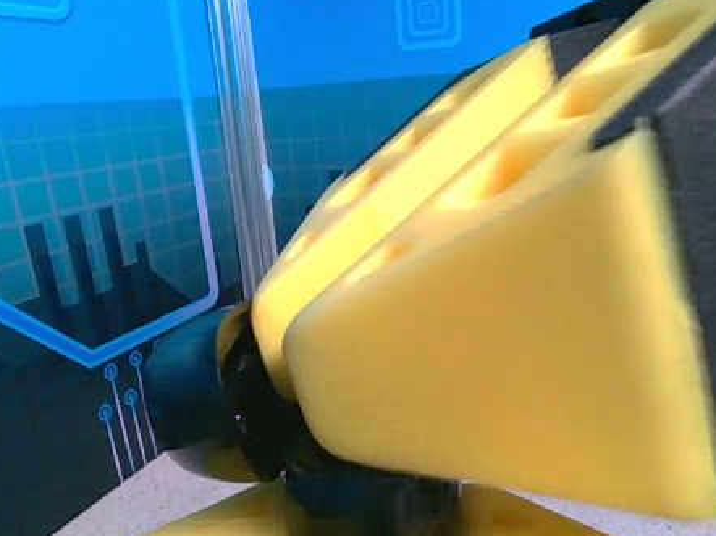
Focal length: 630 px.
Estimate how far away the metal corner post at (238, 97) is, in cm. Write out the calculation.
Physical size ~ 5.1 cm
Endpoints: (219, 100), (259, 95)
Size in the image = sqrt((259 - 219)**2 + (100 - 95)**2) = 40 px
Depth = focal length * physical size / size in the image = 630 * 5.1 / 40 = 80.3 cm
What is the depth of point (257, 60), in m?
0.795
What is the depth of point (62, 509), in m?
0.620
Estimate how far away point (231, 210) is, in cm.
83.8
